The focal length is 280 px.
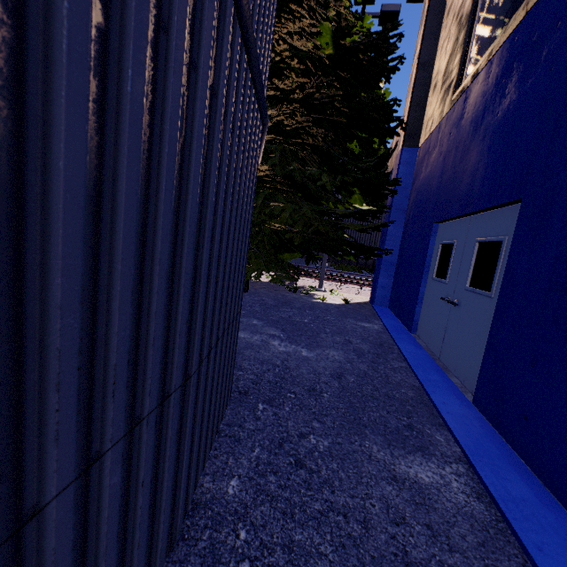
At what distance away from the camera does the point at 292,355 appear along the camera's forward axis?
4383 millimetres

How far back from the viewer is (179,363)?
128cm

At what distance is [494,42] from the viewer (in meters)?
4.54

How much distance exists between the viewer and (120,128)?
29.5 inches

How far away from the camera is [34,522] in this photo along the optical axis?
26.9 inches

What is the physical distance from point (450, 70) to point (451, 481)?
835 cm

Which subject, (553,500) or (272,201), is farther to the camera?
(272,201)

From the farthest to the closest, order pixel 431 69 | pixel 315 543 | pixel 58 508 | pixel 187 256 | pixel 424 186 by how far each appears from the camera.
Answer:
pixel 431 69
pixel 424 186
pixel 315 543
pixel 187 256
pixel 58 508

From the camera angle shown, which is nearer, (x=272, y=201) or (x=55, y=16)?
(x=55, y=16)

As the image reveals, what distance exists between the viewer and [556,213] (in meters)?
2.63

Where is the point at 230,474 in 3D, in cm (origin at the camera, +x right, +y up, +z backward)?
(-38, -138, -205)

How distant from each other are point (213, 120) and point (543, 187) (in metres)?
3.37

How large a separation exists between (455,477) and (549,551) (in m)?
0.62

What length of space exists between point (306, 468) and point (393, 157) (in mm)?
25084

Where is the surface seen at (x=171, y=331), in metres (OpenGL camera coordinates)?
(-0.46, -0.20, -1.17)

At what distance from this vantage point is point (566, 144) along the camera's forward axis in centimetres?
265

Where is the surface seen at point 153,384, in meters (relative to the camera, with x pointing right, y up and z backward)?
(-0.50, -0.39, -1.10)

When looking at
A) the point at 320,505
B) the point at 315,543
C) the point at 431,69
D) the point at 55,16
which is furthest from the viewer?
the point at 431,69

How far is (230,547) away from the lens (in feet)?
5.15

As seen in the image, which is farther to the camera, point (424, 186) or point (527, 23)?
point (424, 186)

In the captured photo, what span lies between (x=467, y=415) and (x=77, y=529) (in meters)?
3.69

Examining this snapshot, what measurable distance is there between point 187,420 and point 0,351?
42.4 inches

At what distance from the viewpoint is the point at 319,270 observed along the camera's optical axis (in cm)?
1709
